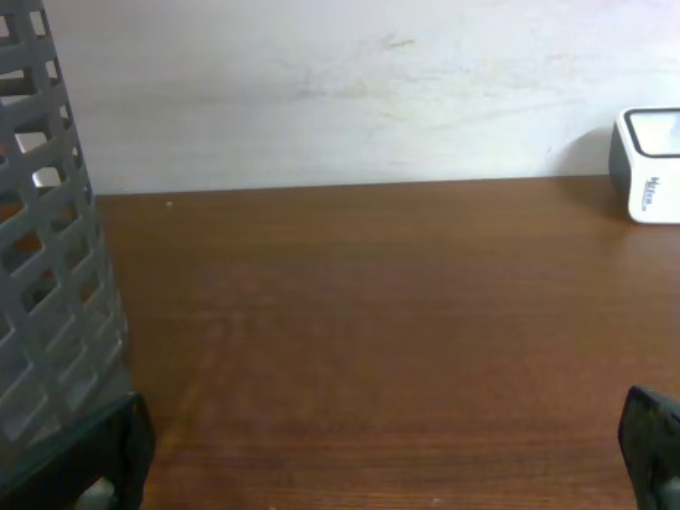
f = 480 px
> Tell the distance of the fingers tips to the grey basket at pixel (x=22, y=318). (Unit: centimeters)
21.7 centimeters
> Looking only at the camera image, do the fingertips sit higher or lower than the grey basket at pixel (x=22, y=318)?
lower
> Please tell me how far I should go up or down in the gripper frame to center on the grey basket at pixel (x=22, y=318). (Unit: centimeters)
5.7 centimeters down
